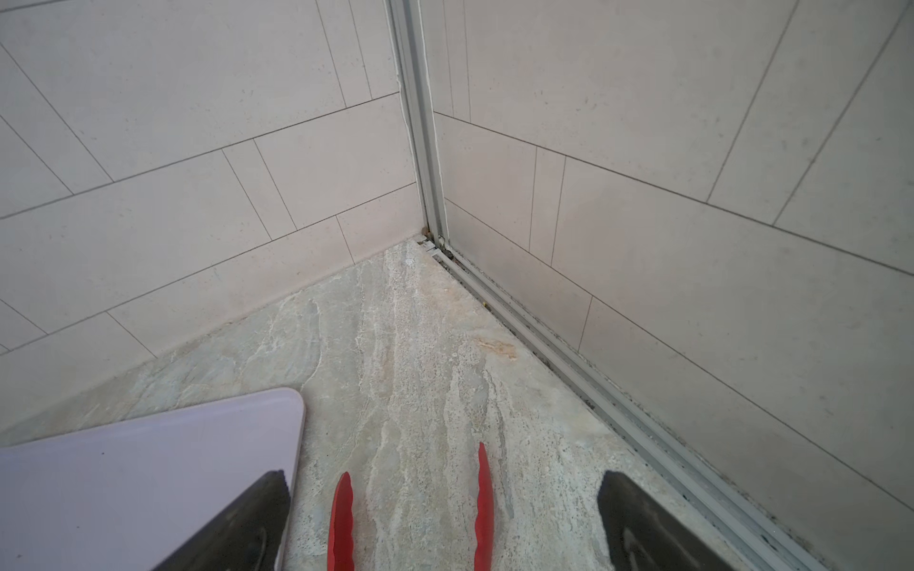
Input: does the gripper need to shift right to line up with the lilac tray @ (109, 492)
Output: nope
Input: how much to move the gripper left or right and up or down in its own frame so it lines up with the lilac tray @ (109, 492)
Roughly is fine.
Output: It's 32 centimetres to the left and 20 centimetres down.
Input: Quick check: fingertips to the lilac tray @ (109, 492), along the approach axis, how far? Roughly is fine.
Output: About 14 centimetres, forward only.
